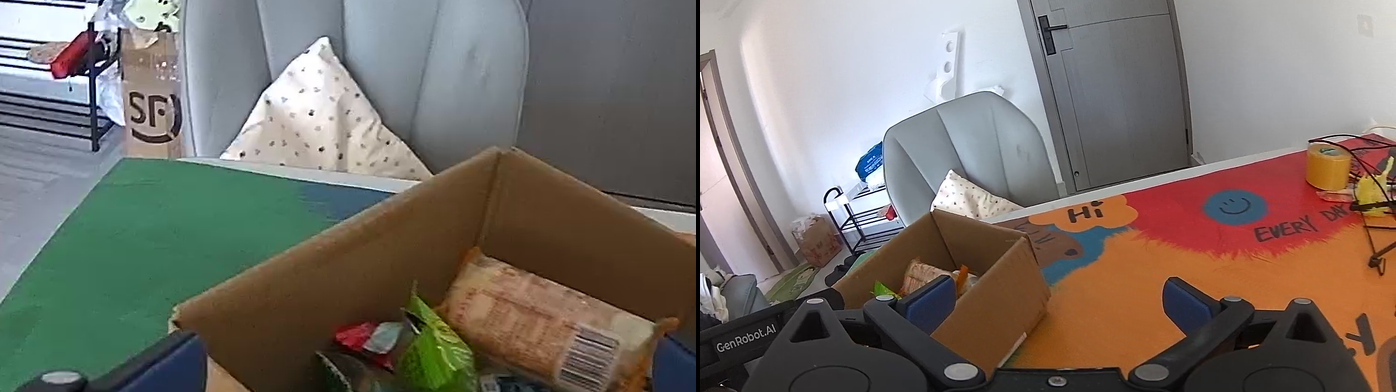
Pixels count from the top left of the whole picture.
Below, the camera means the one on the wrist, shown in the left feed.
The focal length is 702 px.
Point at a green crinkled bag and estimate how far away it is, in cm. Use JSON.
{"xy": [438, 370], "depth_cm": 23.3}
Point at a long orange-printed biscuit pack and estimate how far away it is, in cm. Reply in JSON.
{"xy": [548, 333], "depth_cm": 25.0}
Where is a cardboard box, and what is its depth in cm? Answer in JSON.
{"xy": [274, 295], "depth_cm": 23.5}
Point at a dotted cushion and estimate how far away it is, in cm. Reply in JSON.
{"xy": [320, 126], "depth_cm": 77.9}
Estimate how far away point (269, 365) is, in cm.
24.7
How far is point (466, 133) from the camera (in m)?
0.90
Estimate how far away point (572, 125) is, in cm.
194.6
